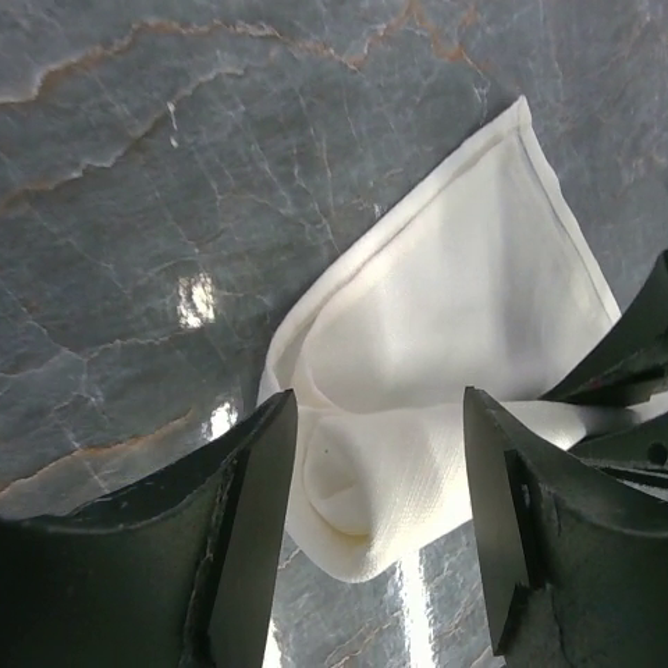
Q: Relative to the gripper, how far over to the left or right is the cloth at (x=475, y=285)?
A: 4.1 cm to the right.
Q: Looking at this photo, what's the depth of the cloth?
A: Approx. 23.8 cm.
